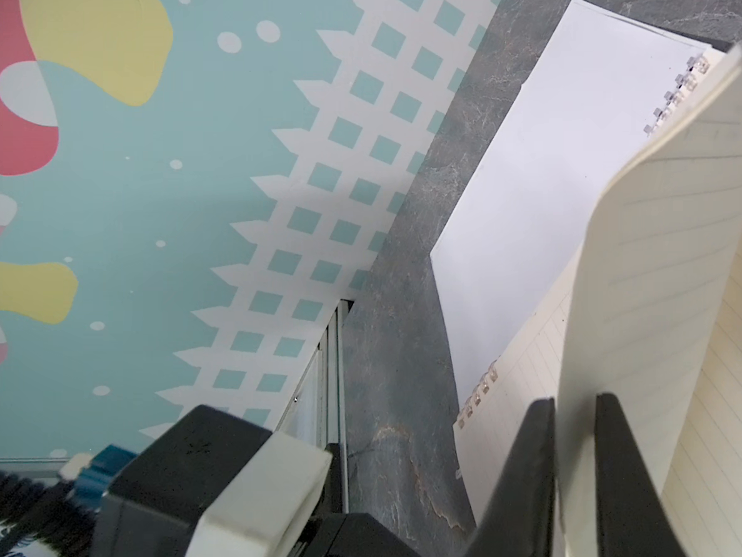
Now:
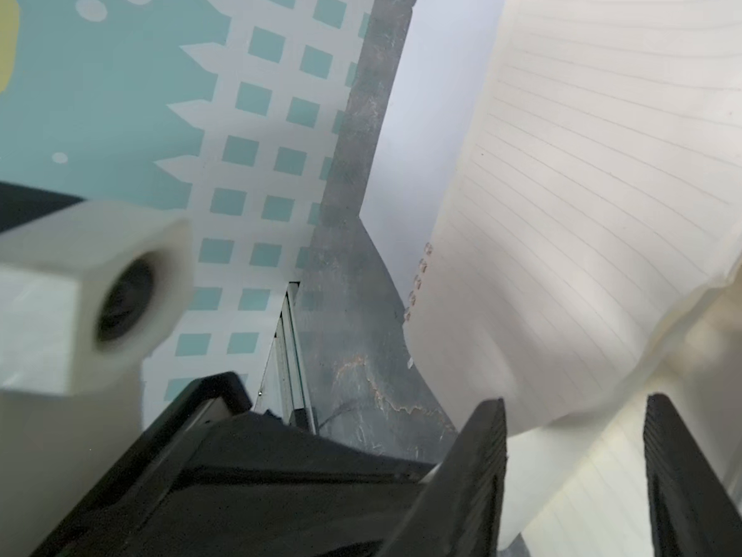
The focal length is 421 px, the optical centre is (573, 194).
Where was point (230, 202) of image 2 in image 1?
[306, 221]
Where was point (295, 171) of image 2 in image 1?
[368, 200]
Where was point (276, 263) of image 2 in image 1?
[333, 281]
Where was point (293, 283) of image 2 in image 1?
[344, 301]
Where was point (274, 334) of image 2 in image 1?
[318, 344]
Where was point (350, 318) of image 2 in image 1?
[400, 381]
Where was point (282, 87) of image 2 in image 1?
[372, 125]
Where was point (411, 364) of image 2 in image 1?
[459, 476]
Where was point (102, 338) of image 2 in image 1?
moved
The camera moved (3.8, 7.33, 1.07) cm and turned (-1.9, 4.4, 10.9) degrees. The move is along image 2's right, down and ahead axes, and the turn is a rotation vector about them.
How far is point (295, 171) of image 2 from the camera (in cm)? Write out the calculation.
Match in image 1: (368, 200)
Lens distortion: small
With the camera's turn undone = (368, 200) rotated by (1.9, -4.4, -10.9) degrees = (331, 229)
Disparity in y = 229 − 171 = 58 px
Pixels from centre = 229 − 194 = 35 px
Depth = (focal length × move down − pixels from centre × move ahead) / disparity = (421 × 7.33 − 35 × 1.07) / 58 = (3085.93 − 37.45) / 58 = 3048.48 / 58 = 52.6 cm
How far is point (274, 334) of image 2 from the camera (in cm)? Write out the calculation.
Match in image 1: (318, 344)
Lens distortion: small, but non-square pixels can throw off triangulation
Estimated depth ≈ 58.1 cm
